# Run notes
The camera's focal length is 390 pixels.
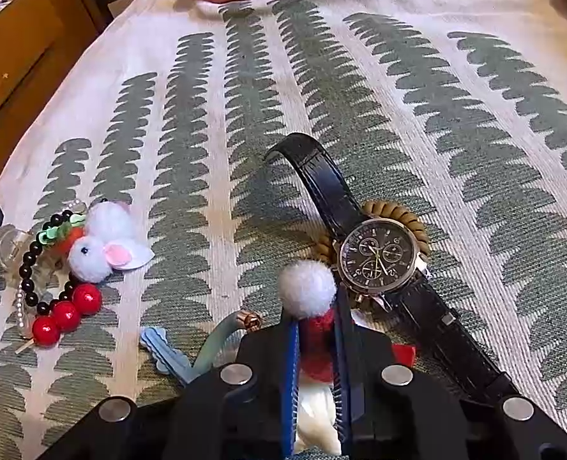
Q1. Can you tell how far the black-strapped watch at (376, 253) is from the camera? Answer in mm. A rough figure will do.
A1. 175 millimetres

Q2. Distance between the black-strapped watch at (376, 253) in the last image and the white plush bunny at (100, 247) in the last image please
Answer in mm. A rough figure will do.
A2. 166 millimetres

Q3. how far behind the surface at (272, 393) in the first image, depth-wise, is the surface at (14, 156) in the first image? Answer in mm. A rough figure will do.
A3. 325 millimetres

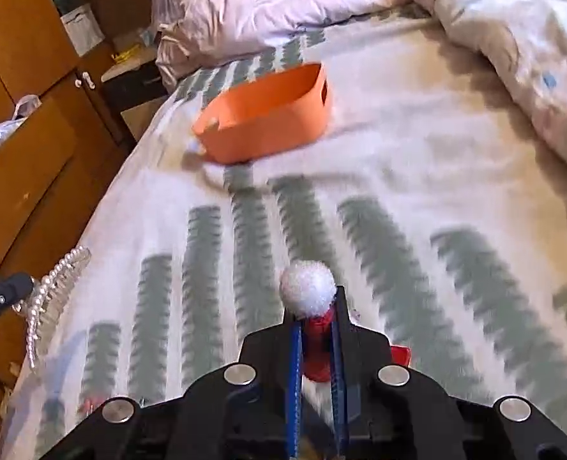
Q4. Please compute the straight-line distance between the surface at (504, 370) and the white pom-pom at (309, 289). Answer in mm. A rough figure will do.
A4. 200 millimetres

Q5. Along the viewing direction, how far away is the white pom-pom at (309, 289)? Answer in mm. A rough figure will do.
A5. 107 millimetres

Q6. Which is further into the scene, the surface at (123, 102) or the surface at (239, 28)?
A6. the surface at (123, 102)

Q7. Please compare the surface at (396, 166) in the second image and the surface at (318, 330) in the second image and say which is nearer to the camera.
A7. the surface at (318, 330) in the second image

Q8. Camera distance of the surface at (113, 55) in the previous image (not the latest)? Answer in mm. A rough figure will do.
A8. 447 millimetres

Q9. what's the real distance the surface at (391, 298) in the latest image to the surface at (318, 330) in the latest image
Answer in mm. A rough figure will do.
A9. 203 millimetres

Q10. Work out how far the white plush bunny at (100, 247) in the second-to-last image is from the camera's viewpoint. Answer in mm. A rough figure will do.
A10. 230 millimetres

